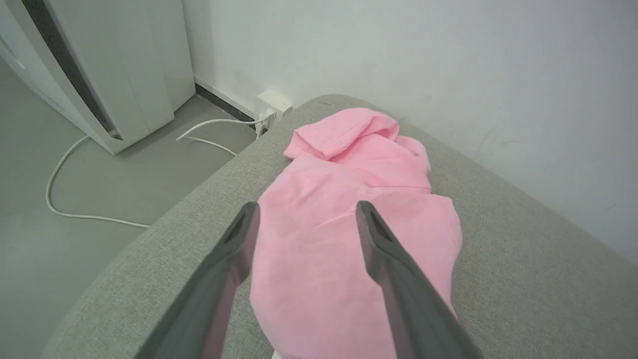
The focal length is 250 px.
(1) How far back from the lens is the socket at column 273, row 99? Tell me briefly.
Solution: 0.698 m.
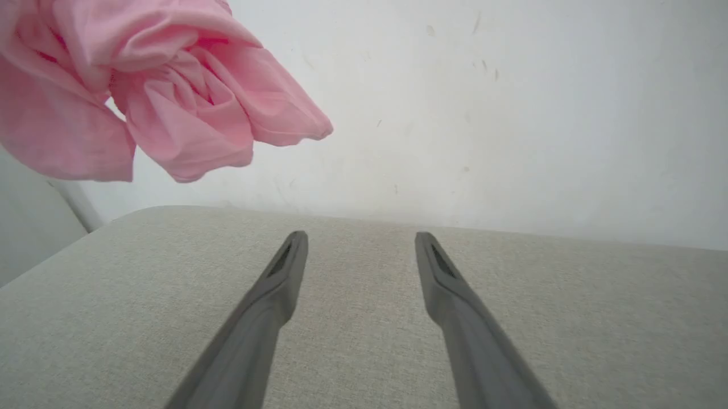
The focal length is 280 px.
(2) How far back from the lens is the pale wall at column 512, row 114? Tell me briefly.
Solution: 0.423 m.
